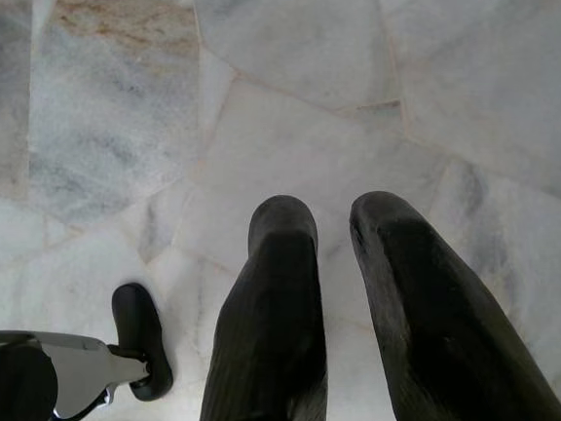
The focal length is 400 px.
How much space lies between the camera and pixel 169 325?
664 mm

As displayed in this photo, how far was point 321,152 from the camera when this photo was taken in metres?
0.647

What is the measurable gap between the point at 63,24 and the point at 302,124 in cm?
47.0

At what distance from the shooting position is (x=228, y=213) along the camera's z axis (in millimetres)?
660

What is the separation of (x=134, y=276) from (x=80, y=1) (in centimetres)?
50.1

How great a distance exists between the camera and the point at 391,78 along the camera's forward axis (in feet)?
2.100

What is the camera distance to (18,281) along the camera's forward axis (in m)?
0.698

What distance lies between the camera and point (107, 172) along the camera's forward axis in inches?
26.99

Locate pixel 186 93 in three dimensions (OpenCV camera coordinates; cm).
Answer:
(-16.1, -20.2, 67.4)

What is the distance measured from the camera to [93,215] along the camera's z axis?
2.250 feet

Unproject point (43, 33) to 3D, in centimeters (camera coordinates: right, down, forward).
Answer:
(-42.8, -31.9, 70.9)

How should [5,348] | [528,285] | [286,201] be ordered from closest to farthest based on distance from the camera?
1. [286,201]
2. [5,348]
3. [528,285]

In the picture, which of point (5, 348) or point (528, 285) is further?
point (528, 285)

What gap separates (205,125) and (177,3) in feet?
0.734

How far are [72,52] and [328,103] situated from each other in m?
0.467

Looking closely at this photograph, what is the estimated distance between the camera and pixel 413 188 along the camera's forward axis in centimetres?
63.1

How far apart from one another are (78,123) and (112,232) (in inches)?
8.01

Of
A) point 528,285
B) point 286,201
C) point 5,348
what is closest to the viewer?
point 286,201

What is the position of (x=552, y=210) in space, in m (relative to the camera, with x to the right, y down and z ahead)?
(0.434, -0.001, 0.609)

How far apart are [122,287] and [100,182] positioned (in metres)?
0.185

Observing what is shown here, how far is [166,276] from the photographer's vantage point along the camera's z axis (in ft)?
2.192

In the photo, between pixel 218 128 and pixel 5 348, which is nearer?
pixel 5 348

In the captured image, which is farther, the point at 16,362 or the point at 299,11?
the point at 299,11
